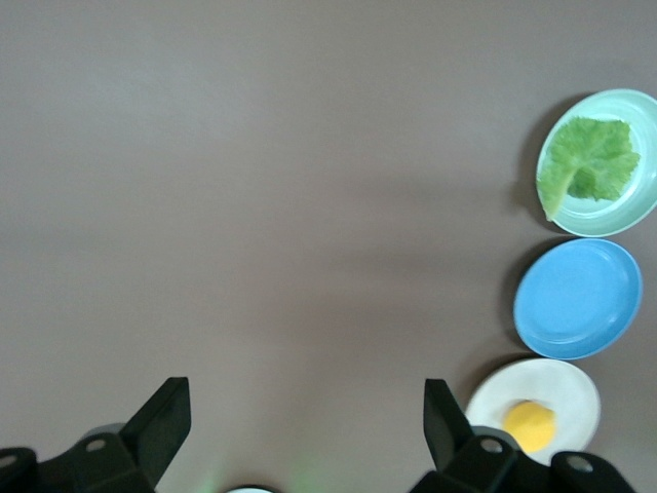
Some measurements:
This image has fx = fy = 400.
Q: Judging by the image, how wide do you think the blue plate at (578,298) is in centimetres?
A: 20.1
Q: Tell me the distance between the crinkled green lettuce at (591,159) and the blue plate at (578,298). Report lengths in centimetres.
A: 21.4
